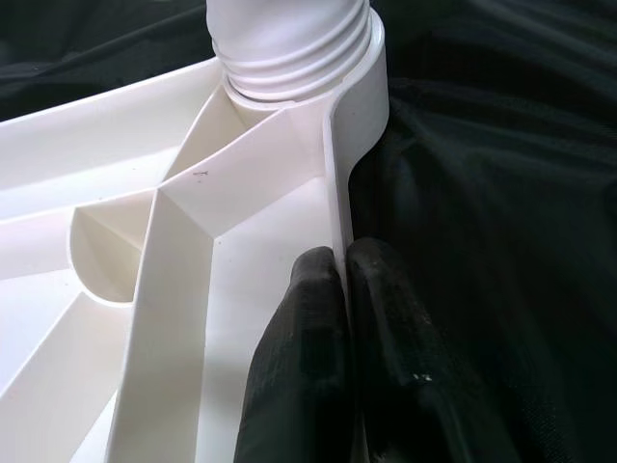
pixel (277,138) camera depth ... 13.4 cm.
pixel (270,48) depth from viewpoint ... 11.8 cm.
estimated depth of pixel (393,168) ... 13.1 cm.
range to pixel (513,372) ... 9.2 cm.
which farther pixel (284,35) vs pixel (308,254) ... Pixel (284,35).
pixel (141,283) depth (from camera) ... 11.2 cm.
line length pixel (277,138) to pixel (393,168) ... 4.1 cm.
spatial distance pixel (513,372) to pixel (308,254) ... 5.6 cm.
